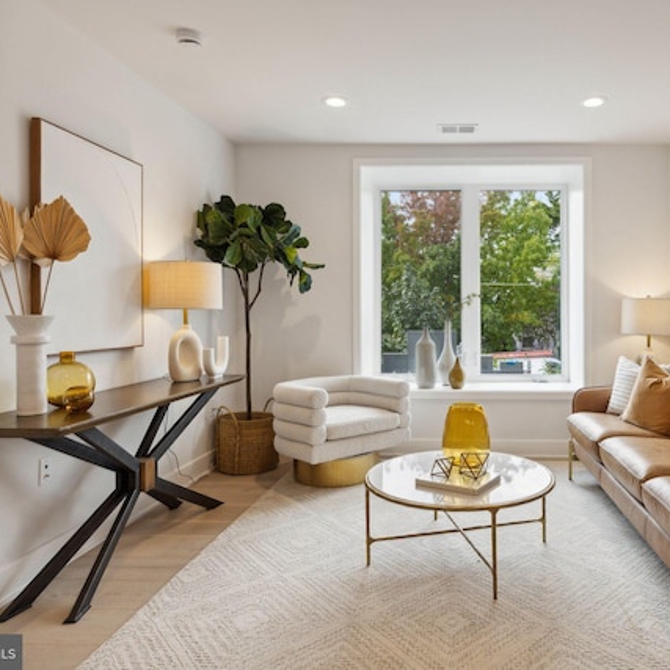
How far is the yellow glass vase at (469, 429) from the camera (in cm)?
254.5
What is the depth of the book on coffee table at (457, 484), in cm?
239.6
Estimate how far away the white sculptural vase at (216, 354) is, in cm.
347.1
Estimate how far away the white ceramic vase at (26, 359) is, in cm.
214.8
